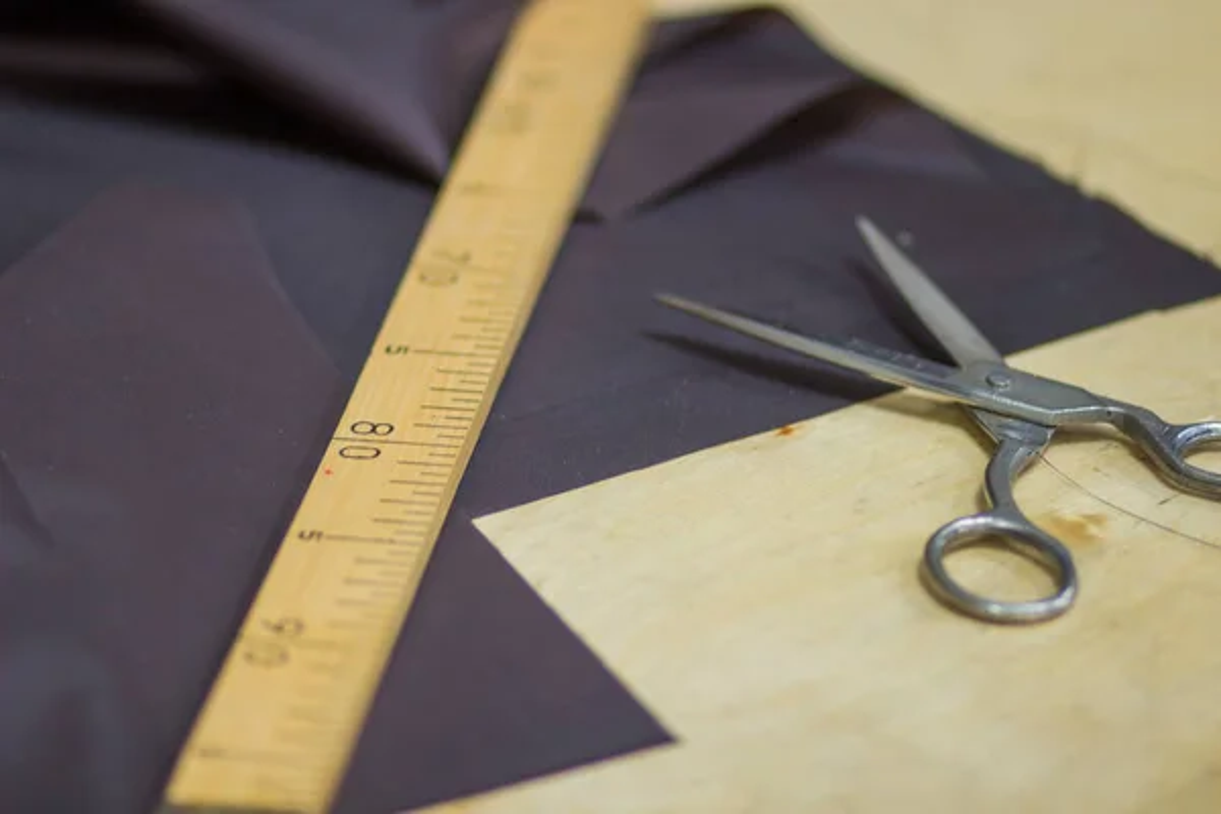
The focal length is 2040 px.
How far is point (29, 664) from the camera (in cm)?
61.0
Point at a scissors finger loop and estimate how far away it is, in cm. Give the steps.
Location: (1020, 544)
Endpoints: (924, 550), (1075, 585)
Span in the image = √((1075 - 924)² + (585 - 550)²) = 155 px
Real span ≈ 4.9 cm
Depth = focal length × real span / span in the image = 2040 × 4.9 / 155 = 64.5 cm
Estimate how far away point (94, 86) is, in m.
0.905
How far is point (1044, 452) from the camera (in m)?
0.699
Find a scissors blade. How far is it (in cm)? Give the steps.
Location: (839, 351)
Endpoints: (660, 298), (973, 391)
Span in the image = √((973 - 660)² + (391 - 298)²) = 327 px
Real span ≈ 11.4 cm
Depth = focal length × real span / span in the image = 2040 × 11.4 / 327 = 71.1 cm
